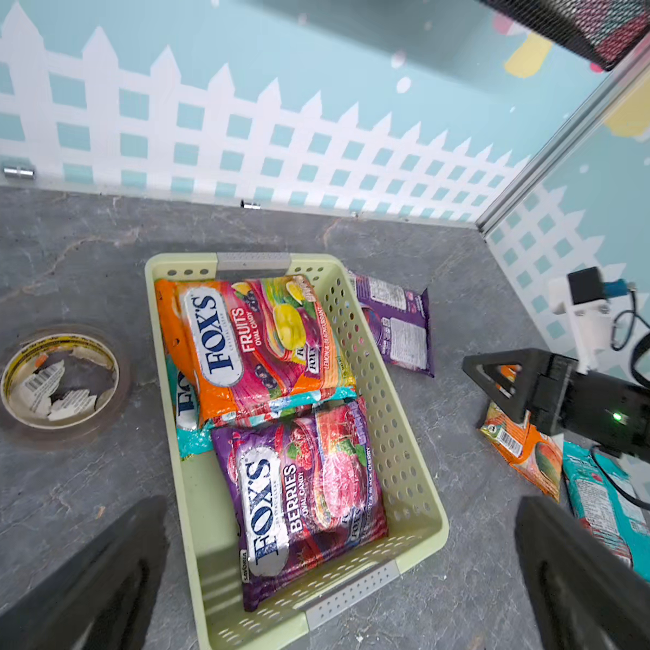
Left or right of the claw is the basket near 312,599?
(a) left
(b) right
(a) left
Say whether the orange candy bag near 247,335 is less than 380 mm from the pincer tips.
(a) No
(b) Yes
(b) Yes
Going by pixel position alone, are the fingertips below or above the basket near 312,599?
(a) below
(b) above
(b) above
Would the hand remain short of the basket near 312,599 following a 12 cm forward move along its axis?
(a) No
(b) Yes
(a) No
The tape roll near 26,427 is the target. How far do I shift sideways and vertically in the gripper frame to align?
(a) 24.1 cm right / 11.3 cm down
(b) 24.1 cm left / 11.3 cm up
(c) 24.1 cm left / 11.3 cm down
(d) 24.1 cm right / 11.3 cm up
(c) 24.1 cm left / 11.3 cm down
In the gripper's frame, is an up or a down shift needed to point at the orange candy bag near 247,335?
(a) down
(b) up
(a) down
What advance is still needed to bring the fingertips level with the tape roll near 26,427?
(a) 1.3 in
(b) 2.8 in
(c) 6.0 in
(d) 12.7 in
(c) 6.0 in
